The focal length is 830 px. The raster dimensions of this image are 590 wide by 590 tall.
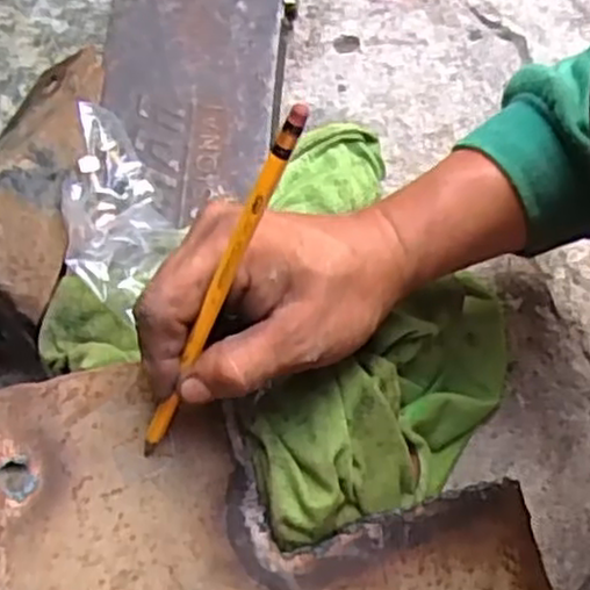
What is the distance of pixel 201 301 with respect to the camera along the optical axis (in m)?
0.34

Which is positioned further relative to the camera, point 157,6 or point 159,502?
point 157,6

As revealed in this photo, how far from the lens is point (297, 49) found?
0.58 metres

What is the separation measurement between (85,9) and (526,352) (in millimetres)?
389

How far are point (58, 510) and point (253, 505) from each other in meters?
0.09

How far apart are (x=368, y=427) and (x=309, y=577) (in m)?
0.08

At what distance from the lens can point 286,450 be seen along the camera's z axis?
0.39 metres

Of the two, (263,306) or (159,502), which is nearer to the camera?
(263,306)

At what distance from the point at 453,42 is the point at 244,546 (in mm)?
376

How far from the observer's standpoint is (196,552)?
39.0 cm

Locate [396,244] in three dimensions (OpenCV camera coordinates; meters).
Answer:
(0.045, -0.022, 0.366)

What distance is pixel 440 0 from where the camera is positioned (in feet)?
1.97

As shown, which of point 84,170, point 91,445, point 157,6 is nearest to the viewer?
point 91,445

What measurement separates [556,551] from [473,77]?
0.31m

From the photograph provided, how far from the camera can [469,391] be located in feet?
1.54

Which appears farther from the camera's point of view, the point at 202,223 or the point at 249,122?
the point at 249,122

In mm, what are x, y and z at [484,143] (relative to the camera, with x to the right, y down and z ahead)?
(86, -68, 380)

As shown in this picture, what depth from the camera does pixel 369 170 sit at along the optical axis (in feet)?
1.68

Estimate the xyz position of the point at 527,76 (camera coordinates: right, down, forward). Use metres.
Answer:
(0.109, -0.102, 0.395)

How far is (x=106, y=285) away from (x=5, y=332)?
0.265ft

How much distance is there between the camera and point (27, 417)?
1.271ft

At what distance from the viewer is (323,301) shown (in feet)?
1.14

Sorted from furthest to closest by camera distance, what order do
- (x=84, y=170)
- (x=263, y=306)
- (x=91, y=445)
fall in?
(x=84, y=170), (x=91, y=445), (x=263, y=306)
